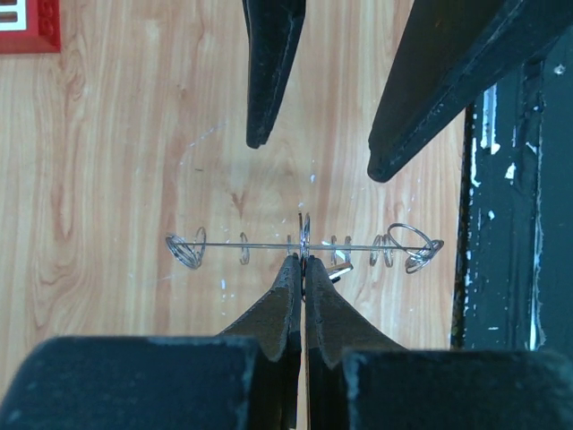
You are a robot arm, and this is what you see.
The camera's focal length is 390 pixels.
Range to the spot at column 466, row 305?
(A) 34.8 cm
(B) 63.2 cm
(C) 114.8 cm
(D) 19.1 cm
(A) 34.8 cm
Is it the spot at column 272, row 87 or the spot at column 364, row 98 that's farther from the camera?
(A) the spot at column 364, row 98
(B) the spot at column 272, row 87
(A) the spot at column 364, row 98
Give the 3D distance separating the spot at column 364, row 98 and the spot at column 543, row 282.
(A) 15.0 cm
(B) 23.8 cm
(B) 23.8 cm
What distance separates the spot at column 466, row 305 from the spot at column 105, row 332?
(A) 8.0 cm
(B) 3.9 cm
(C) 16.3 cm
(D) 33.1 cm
(D) 33.1 cm
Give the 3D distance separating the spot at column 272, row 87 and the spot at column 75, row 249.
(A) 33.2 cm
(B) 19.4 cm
(A) 33.2 cm
